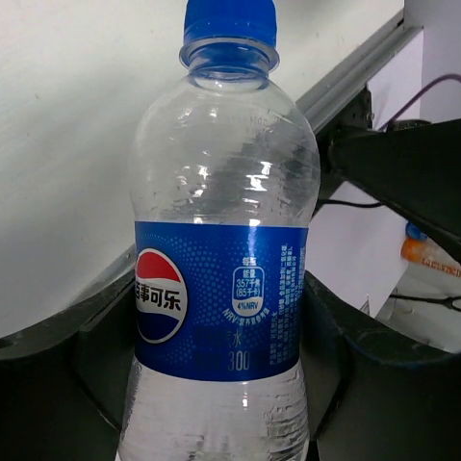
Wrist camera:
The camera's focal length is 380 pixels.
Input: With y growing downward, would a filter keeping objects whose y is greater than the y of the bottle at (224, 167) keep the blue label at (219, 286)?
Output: yes
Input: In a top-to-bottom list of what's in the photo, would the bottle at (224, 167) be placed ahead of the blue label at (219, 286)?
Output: yes
